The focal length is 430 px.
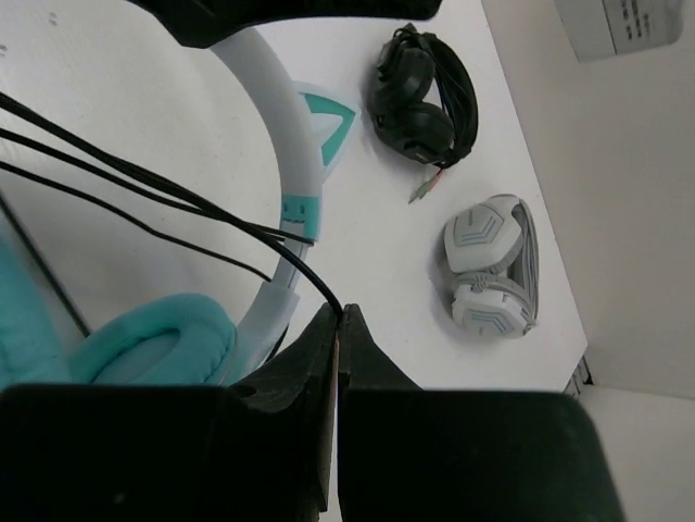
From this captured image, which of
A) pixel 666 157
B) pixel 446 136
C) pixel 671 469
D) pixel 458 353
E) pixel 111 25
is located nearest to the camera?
pixel 111 25

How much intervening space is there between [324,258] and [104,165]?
20.8 cm

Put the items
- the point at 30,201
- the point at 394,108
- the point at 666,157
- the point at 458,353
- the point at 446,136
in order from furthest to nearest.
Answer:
the point at 666,157 → the point at 458,353 → the point at 446,136 → the point at 394,108 → the point at 30,201

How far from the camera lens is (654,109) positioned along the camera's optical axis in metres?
0.592

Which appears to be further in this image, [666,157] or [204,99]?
[666,157]

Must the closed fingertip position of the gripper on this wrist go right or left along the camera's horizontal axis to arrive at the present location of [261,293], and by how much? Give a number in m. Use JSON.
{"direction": "left", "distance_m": 0.043}

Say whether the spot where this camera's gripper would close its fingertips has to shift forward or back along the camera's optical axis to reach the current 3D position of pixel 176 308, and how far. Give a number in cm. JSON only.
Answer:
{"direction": "forward", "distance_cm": 4.7}

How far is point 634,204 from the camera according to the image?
2.190 ft

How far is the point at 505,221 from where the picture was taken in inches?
19.95

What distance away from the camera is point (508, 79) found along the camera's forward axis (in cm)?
70.8

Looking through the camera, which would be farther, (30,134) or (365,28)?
(365,28)

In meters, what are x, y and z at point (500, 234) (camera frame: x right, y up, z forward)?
(0.166, 0.027, 0.494)

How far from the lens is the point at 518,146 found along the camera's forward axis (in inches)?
28.14

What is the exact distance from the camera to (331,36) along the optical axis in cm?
46.5

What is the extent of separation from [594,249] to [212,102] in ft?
2.207

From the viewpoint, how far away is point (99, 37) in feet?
1.035

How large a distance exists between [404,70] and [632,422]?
73.2 centimetres

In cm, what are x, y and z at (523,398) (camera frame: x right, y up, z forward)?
(1.3, -1.1, 3.3)

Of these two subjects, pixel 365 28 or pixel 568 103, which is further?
pixel 568 103

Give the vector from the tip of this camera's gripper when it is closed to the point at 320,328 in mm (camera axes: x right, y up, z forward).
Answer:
(-4, 0, -35)

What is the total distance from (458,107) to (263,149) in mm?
303

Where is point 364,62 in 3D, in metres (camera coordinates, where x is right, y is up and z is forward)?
(0.008, 0.227, 0.494)

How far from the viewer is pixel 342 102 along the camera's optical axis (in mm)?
229

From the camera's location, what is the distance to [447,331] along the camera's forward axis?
1.825 feet

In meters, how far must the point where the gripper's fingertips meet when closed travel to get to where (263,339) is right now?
0.075

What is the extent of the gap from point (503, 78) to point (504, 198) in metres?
0.261

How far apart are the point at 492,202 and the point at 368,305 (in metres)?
0.216
